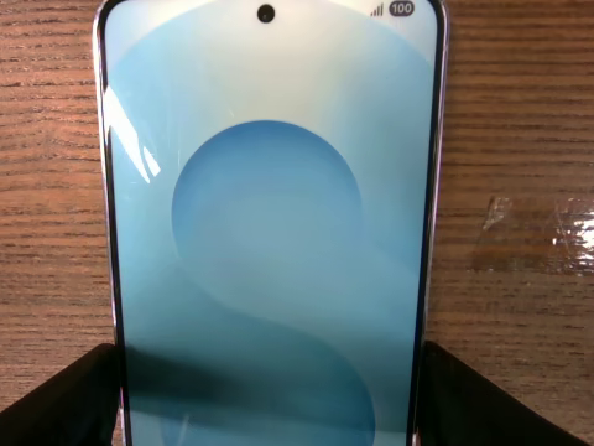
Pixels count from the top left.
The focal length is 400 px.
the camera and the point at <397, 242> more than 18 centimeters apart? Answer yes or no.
No
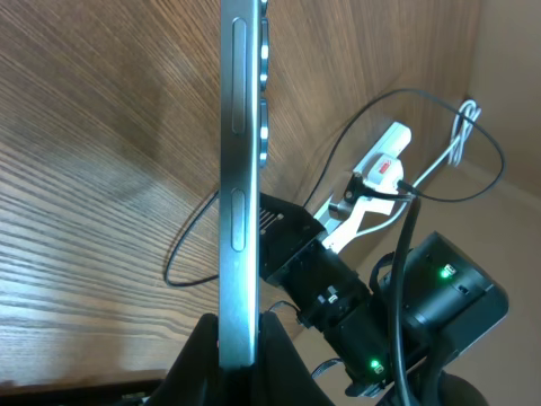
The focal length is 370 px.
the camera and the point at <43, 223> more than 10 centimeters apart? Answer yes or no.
Yes
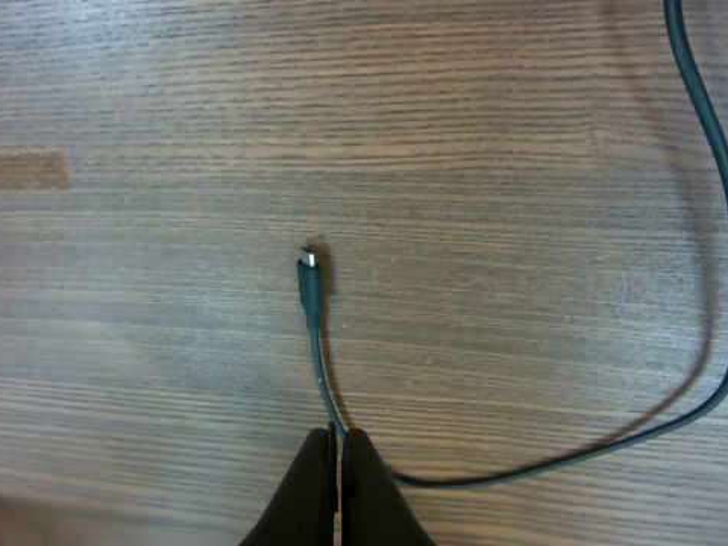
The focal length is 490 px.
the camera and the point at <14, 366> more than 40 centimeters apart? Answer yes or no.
No
